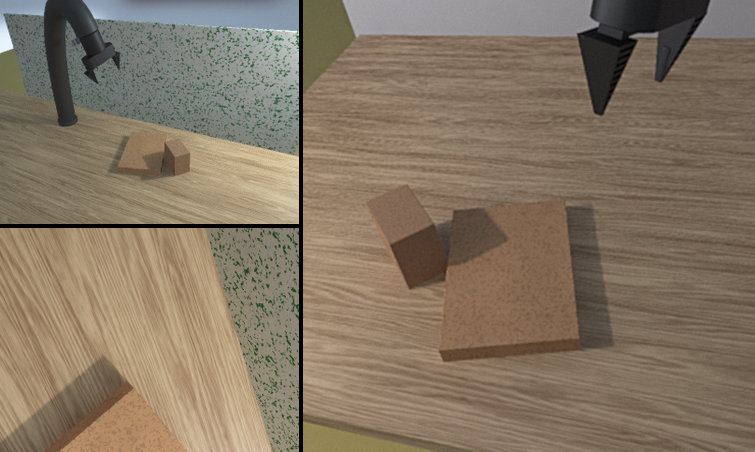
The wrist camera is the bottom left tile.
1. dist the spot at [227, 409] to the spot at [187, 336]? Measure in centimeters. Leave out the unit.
9.8
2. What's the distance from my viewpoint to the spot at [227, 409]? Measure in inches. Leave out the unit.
18.3
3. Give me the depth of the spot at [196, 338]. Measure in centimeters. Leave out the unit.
44.0
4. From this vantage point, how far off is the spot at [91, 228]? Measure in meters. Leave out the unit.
0.392
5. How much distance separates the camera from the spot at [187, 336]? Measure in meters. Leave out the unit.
0.436
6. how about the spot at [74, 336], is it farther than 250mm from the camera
yes
